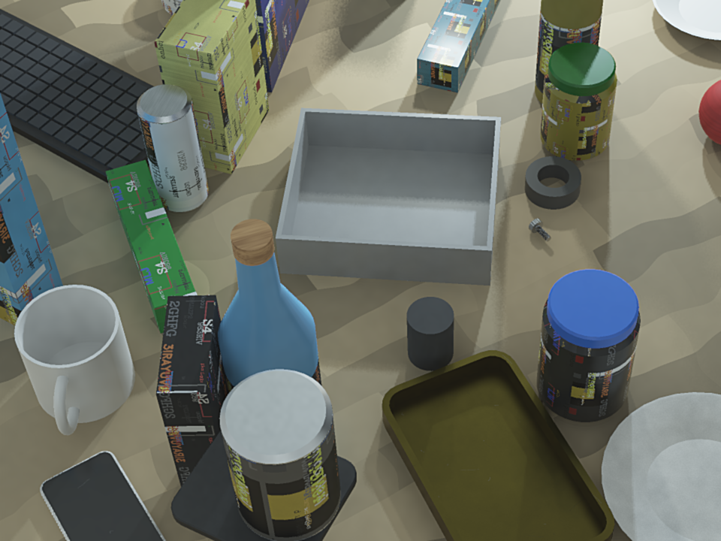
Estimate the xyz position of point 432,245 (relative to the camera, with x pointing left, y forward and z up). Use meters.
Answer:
(-0.067, 1.322, 0.024)

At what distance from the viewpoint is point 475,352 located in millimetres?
1306

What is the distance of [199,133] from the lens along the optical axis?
1432 millimetres

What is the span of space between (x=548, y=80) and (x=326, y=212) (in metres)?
0.258

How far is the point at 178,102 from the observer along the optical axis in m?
1.342

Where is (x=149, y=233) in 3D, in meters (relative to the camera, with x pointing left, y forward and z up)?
(0.204, 1.364, 0.036)

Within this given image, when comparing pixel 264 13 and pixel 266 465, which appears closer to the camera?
pixel 266 465

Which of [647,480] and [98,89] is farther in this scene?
[98,89]

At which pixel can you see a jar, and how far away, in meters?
[578, 101], 1.386 meters

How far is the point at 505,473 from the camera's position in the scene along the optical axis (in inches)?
47.95

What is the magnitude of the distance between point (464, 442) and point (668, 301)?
0.252 m

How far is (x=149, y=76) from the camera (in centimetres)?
156.5

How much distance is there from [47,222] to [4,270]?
169mm

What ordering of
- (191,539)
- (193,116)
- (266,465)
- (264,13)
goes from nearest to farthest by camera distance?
(266,465)
(191,539)
(193,116)
(264,13)

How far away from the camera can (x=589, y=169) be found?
1.447 m

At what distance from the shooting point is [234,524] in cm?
99.3

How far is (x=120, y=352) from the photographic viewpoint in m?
1.248

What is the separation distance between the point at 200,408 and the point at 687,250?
1.810ft
